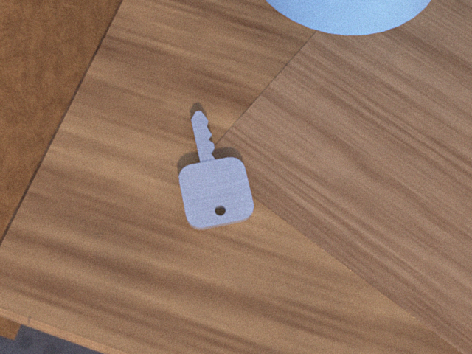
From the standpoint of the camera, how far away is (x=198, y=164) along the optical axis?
0.219 meters

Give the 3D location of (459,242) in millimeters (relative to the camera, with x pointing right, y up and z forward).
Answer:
(82, -24, 214)

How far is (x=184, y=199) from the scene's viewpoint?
0.214m

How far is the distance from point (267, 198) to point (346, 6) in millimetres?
81

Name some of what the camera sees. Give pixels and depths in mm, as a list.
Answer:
- key (214,184): 216 mm

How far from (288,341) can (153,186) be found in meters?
0.074

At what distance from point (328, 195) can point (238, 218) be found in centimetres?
3.5

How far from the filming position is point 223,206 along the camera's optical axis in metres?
0.213

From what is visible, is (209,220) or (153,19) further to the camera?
(153,19)

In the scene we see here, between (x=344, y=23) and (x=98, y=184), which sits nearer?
(x=98, y=184)

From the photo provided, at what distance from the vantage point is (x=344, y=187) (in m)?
0.221

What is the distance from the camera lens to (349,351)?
199mm

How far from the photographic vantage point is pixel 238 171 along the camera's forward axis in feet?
0.716

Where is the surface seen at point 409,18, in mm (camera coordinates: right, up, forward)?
(74, 67, 249)

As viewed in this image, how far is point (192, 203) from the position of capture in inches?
8.39

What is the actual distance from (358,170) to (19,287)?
13.0 cm

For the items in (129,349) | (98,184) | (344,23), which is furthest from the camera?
(344,23)

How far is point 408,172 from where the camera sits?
224mm
